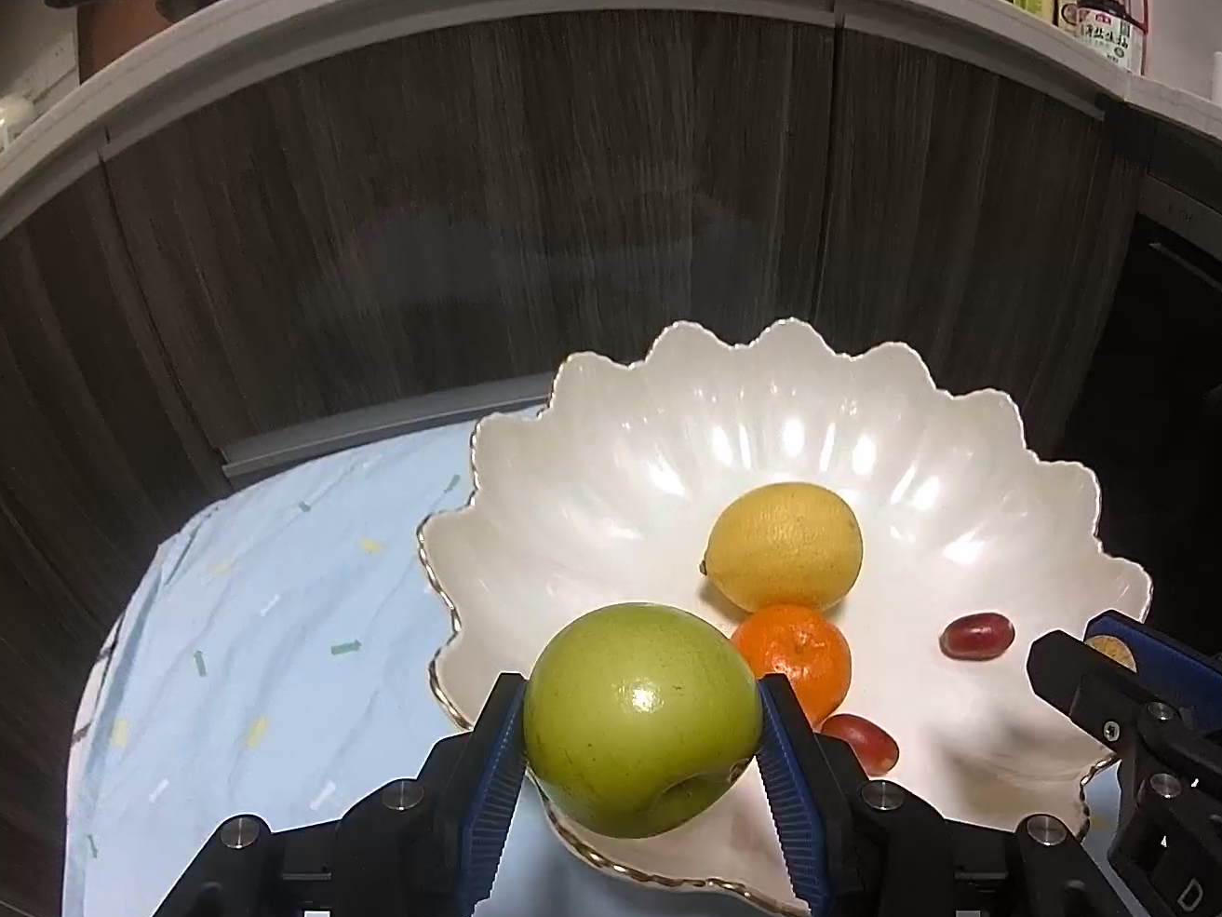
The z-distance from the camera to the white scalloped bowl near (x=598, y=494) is 27 cm.
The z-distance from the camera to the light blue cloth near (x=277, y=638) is 24 cm.
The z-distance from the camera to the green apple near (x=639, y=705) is 9 cm.
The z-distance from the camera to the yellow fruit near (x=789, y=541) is 20 cm.
